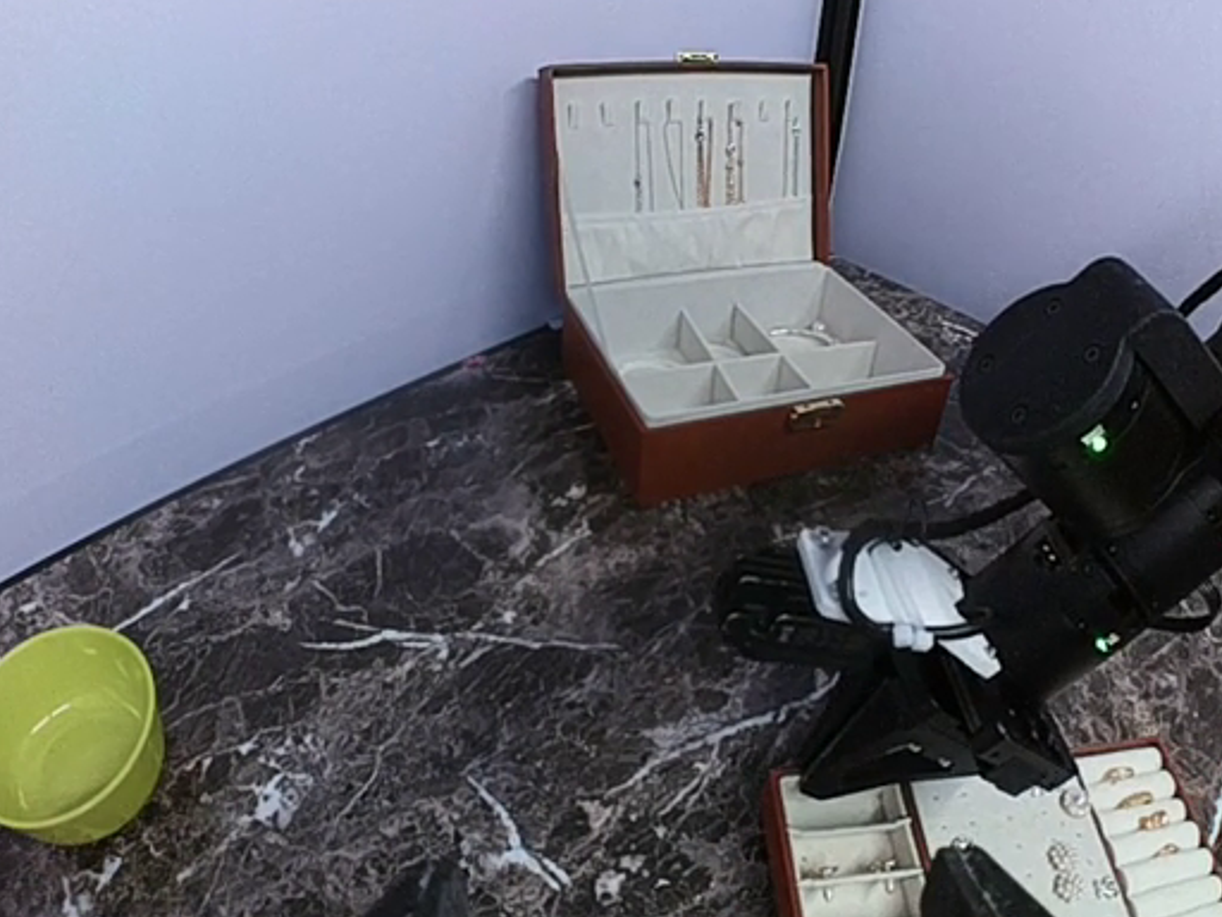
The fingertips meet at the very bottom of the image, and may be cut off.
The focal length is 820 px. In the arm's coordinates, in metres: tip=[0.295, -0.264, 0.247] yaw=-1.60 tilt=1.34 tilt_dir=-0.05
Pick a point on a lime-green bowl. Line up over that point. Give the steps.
Lime-green bowl: at (46, 796)
Spot straight below the gripper: below the picture
Offset right in the picture ≈ -0.294 m
Offset up in the picture ≈ 0.092 m
Picture right, in the arm's axes = (cos(yaw), sin(yaw)) = (cos(-1.60), sin(-1.60)) = (-0.029, -1.000)
Picture up, in the arm's axes = (-sin(yaw), cos(yaw)) = (1.000, -0.029)
Move = offset right · picture right + offset up · picture up = -0.294 · (-0.029, -1.000) + 0.092 · (1.000, -0.029) = (0.101, 0.291) m
New position = tip + move = (0.295, -0.264) + (0.101, 0.291) = (0.396, 0.027) m
Distance to move = √(0.101² + 0.291²) = 0.308 m
Lined up already (within 0.02 m)? 0.308 ≥ 0.02, so no
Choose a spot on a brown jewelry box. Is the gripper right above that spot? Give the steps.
Brown jewelry box: at (750, 426)
Spot straight below the gripper: below the picture
Offset right in the picture ≈ 0.051 m
Offset up in the picture ≈ 0.373 m
Picture right, in the arm's axes = (cos(yaw), sin(yaw)) = (cos(-1.60), sin(-1.60)) = (-0.029, -1.000)
Picture up, in the arm's axes = (-sin(yaw), cos(yaw)) = (1.000, -0.029)
Move = offset right · picture right + offset up · picture up = 0.051 · (-0.029, -1.000) + 0.373 · (1.000, -0.029) = (0.372, -0.062) m
New position = tip + move = (0.295, -0.264) + (0.372, -0.062) = (0.667, -0.326) m
Distance to move = √(0.372² + (-0.062)²) = 0.377 m
Lined up (within 0.02 m)? 0.377 ≥ 0.02, so no
